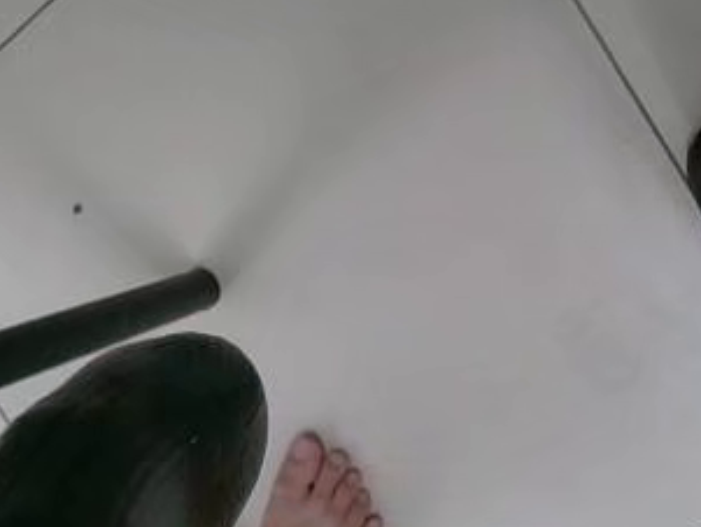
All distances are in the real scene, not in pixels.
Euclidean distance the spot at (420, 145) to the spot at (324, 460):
23 cm
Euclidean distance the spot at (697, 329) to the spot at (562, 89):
17 cm
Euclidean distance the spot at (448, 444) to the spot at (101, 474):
58 cm
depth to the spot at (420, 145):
60 cm
